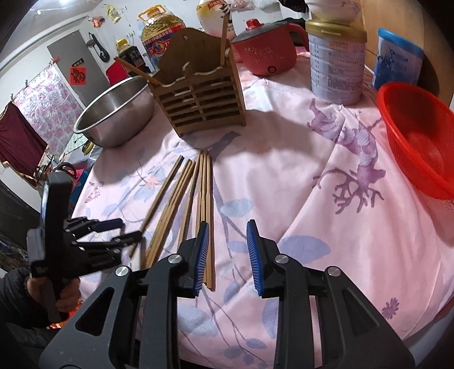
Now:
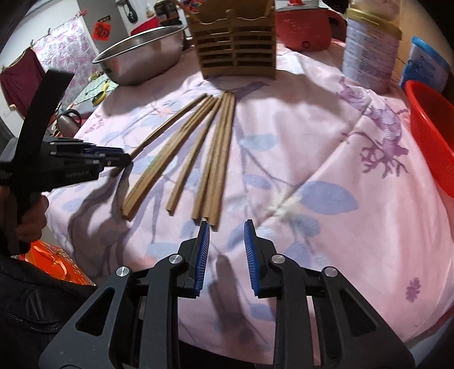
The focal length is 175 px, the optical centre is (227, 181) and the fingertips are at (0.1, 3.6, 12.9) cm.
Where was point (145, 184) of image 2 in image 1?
[152, 258]
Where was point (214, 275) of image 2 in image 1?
[217, 323]
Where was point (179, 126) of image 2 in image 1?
[167, 199]
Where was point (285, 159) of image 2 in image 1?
[260, 222]
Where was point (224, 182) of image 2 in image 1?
[213, 250]
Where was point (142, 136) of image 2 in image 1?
[138, 211]
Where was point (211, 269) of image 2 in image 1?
[214, 319]
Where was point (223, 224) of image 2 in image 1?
[218, 285]
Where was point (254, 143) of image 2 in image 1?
[232, 210]
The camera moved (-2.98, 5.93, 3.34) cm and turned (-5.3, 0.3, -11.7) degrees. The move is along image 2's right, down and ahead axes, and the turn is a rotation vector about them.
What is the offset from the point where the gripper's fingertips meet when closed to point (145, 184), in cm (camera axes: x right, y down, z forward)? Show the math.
In image 1: (152, 258)
Lens distortion: too large to triangulate
Estimated depth: about 18.0 cm
Right of the camera: about -9.2 cm
Down from the camera: about 0.4 cm
Offset = (right, down, depth) - fingertips = (-9.2, 0.4, 18.0) - (0.1, 3.6, 12.9) = (-9.3, -3.2, 5.1) cm
Would the fingertips close on that exact spot? no
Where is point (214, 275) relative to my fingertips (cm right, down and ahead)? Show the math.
In image 1: (217, 323)
Lens distortion: too large to triangulate
Estimated depth: about 12.0 cm
Right of the camera: about -1.0 cm
Down from the camera: about 7.2 cm
Offset = (right, down, depth) - fingertips = (-1.0, 7.2, 12.0) - (0.1, 3.6, 12.9) = (-1.1, 3.6, -0.9) cm
Would the fingertips close on that exact spot? no
